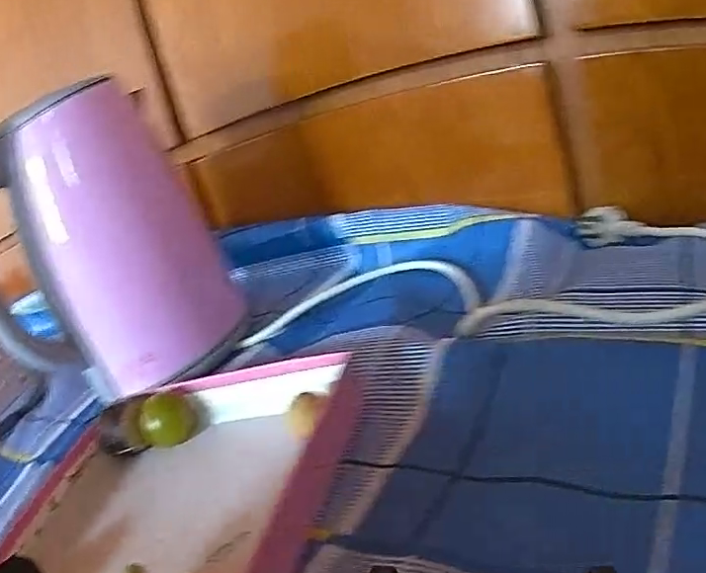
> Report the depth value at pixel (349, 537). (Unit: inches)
Roughly 9.5 inches.
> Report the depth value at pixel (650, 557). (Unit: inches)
Roughly 7.1 inches.
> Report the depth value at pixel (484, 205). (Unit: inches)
Roughly 19.7 inches.
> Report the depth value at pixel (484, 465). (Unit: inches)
Roughly 10.1 inches.
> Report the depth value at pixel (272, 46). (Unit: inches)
Roughly 20.7 inches.
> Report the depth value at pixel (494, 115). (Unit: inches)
Roughly 18.2 inches.
